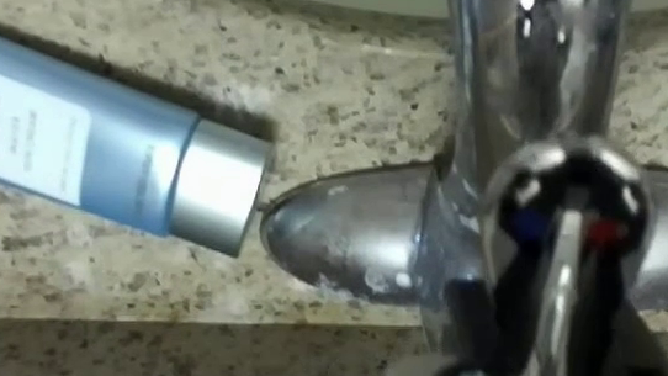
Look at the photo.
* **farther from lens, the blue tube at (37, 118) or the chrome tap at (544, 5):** The blue tube
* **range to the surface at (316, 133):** 11 inches
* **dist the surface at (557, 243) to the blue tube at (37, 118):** 7 inches
